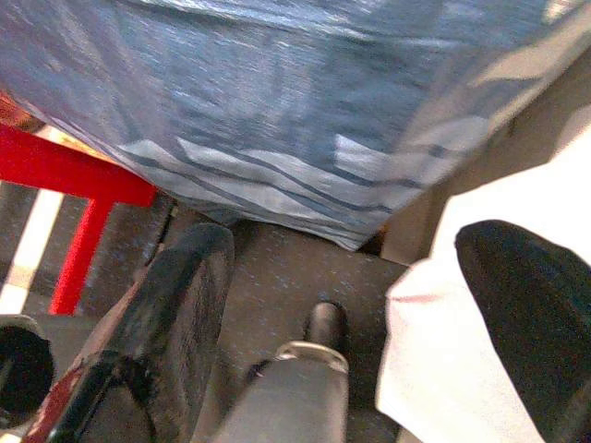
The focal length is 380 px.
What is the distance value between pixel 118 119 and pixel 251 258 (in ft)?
1.267

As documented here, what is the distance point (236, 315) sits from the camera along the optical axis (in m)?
0.645

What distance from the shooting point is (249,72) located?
0.673ft

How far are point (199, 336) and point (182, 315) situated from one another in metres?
0.011

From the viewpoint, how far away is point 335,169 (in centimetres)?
28.0

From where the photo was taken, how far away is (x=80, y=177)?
499 mm

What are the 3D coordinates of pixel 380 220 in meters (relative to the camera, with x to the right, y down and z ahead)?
(0.091, 0.003, 0.392)

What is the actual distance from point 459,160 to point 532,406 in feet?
0.815

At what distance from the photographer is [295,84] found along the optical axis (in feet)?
0.666

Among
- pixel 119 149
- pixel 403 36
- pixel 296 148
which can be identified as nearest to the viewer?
pixel 403 36

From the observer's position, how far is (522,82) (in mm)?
213

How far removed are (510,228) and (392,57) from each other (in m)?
0.109

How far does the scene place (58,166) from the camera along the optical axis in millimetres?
464

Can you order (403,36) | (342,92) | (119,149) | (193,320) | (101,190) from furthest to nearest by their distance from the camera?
(101,190) > (119,149) > (342,92) > (403,36) > (193,320)

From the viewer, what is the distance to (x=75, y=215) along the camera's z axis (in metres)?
0.675

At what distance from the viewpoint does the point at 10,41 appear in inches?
10.30

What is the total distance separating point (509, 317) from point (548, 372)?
13 millimetres

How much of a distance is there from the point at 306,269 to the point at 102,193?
342 mm

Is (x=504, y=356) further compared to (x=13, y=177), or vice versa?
(x=13, y=177)

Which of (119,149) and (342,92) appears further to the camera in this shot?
(119,149)

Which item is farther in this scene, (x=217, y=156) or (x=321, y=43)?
(x=217, y=156)

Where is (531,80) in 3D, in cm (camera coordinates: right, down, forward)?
(13.8, -8.0, 21.6)

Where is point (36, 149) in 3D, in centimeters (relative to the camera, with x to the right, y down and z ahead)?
(-30.3, -8.0, 43.3)
